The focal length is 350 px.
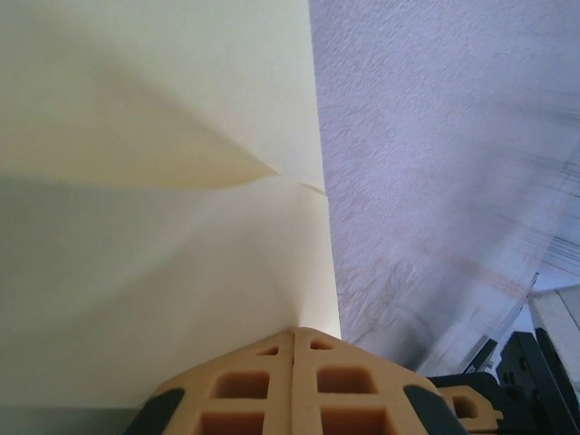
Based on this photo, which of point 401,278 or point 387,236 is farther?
point 401,278

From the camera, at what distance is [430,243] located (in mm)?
142

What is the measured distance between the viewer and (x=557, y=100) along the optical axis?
0.194 m

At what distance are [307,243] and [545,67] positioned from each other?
14.9 cm

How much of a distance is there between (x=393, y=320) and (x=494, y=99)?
9.4 cm

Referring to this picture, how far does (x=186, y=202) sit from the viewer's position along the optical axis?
0.054 metres

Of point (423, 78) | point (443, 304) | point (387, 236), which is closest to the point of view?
point (423, 78)

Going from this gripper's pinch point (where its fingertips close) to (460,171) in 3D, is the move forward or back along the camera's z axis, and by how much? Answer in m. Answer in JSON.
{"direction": "forward", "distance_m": 0.039}

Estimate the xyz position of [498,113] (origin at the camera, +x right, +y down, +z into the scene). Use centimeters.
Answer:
(8.3, -4.0, 13.7)

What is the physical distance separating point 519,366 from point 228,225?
18.3 cm

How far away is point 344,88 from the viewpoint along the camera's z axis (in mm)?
69

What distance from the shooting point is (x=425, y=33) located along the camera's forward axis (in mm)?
81

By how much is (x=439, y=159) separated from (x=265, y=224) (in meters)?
0.074

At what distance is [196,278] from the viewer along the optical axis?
62mm

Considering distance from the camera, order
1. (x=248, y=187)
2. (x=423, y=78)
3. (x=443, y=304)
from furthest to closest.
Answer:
1. (x=443, y=304)
2. (x=423, y=78)
3. (x=248, y=187)

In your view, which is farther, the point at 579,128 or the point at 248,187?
the point at 579,128

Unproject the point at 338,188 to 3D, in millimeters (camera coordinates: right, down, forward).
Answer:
(12, -6, 82)

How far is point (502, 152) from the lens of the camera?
0.527 feet

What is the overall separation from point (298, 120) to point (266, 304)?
0.040 meters

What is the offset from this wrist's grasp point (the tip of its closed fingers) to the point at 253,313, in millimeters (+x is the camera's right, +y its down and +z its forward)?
(-8, -13, -17)

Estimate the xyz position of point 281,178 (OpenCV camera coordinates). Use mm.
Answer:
(-1, -7, 67)

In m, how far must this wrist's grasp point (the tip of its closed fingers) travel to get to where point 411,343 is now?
0.120

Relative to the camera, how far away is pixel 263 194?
6.5 centimetres

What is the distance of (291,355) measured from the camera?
7.5cm

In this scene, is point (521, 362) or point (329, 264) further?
point (521, 362)

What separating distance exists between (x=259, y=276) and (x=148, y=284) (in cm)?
2.4

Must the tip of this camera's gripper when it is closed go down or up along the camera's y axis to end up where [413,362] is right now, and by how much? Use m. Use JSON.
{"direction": "down", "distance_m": 0.054}
